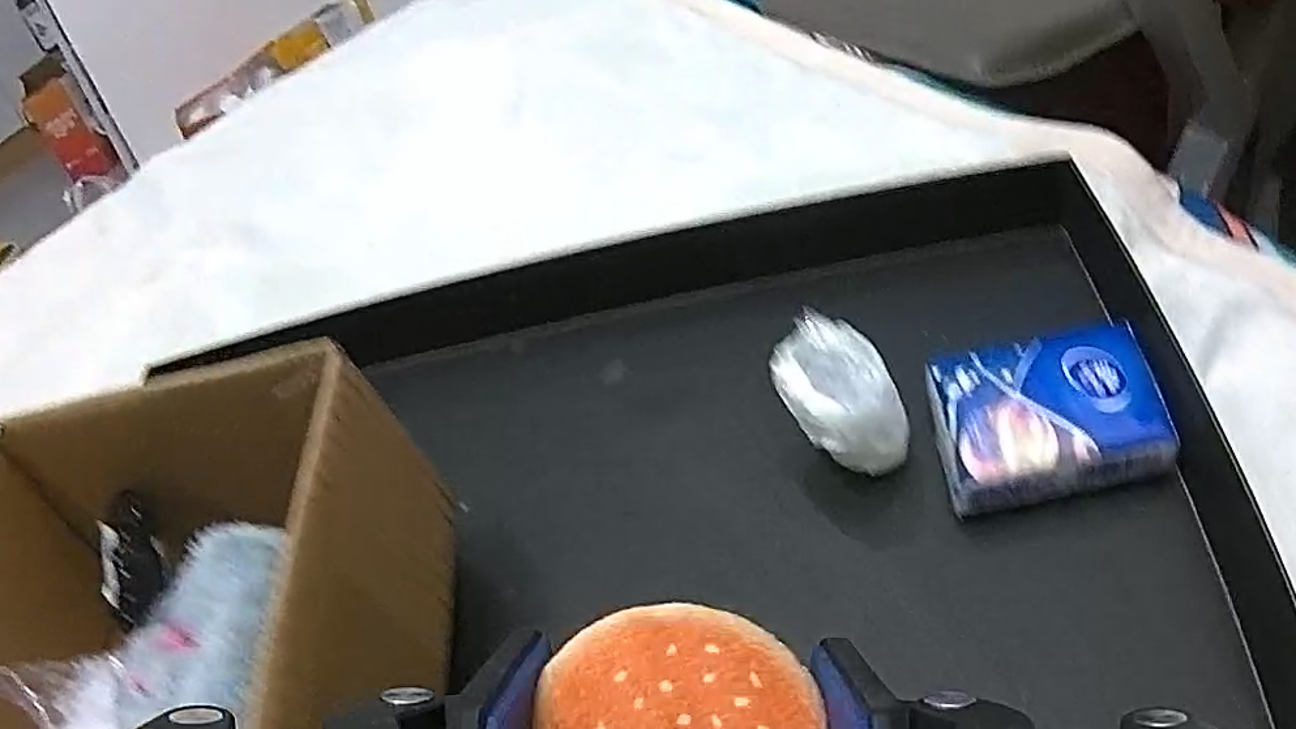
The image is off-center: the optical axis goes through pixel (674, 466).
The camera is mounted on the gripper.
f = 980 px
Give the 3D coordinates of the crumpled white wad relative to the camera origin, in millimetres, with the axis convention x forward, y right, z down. [286, 47, -6]
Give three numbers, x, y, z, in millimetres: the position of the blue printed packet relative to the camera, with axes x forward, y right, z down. [281, 113, 0]
